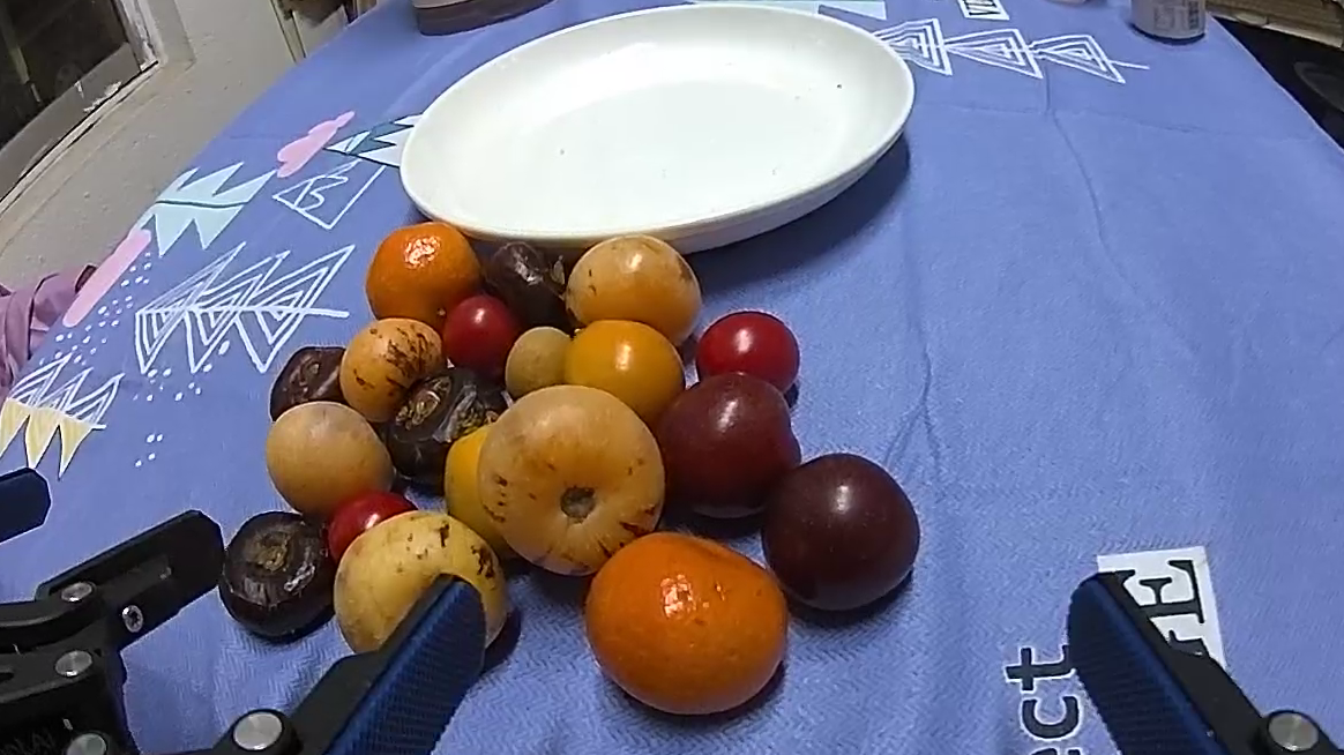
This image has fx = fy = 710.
vertically in the picture, does the orange near (x=687, y=623) go down or up to reach the plate near (x=658, y=133)? -> up
Quick check: is the orange near (x=687, y=623) narrow enough for fingers that open to 0.03 m? True or false? -> false
Relative to where the plate near (x=658, y=133) is, is the orange near (x=687, y=623) closer to the lens or farther from it? -> closer
